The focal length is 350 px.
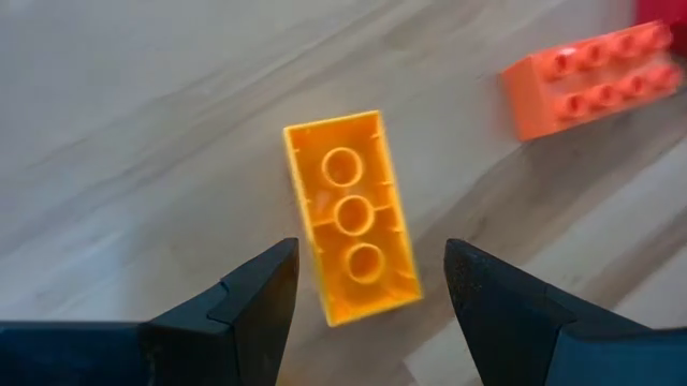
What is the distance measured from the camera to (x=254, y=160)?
0.127 meters

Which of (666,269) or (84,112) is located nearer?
(84,112)

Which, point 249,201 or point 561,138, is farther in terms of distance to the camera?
point 561,138

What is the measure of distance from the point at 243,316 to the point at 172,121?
0.288ft

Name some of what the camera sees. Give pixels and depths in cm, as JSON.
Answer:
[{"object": "yellow-orange block", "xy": [353, 219], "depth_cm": 11.7}]

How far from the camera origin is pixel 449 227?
0.142 metres

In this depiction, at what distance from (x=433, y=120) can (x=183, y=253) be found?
0.107 metres

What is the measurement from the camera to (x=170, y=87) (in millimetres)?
121

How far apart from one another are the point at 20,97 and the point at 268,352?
4.59 inches

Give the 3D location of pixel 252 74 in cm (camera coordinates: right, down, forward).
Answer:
(-3.4, -4.5, 12.7)

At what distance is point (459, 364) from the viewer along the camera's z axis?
0.465 feet

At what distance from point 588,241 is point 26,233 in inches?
8.59

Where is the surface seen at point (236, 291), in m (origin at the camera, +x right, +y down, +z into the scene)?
(-0.022, 0.019, 0.070)

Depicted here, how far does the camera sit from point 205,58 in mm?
124

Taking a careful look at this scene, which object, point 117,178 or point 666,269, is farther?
point 666,269

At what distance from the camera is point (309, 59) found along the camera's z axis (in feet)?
0.432

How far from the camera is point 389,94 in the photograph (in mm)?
138

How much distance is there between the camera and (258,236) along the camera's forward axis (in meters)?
0.126
